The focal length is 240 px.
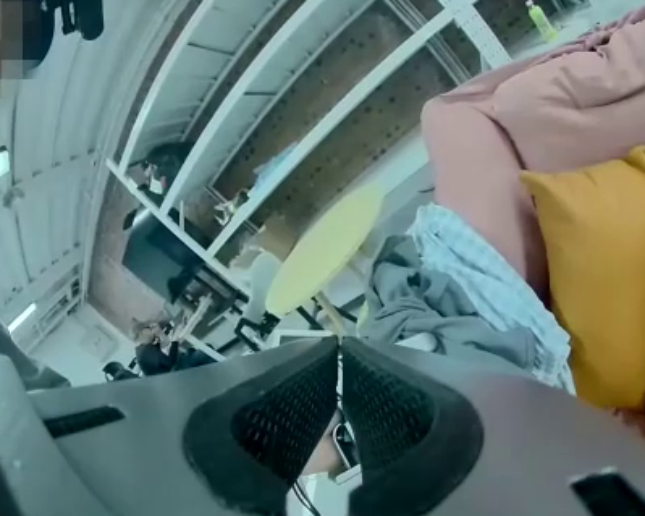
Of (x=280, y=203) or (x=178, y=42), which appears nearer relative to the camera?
(x=178, y=42)

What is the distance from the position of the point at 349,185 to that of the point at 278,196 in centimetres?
61.7

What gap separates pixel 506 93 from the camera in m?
0.263

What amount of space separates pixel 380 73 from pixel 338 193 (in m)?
1.082

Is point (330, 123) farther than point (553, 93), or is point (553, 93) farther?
point (330, 123)

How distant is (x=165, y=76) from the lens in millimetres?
965

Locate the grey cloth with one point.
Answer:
(448,306)

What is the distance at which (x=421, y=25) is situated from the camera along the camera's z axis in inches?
39.78

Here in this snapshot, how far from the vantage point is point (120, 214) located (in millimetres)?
2465

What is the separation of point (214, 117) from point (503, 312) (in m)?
1.339

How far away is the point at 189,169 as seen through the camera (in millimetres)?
1237

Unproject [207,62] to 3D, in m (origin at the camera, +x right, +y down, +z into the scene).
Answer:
(-0.746, -1.185, 1.170)

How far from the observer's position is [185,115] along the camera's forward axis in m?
1.511

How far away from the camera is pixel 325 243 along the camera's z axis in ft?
2.774

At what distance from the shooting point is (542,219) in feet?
0.847

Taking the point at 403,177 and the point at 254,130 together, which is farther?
the point at 254,130

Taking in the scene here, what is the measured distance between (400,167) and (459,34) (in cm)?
104.2

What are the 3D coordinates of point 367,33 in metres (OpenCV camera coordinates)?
(0.270, -1.430, 1.161)
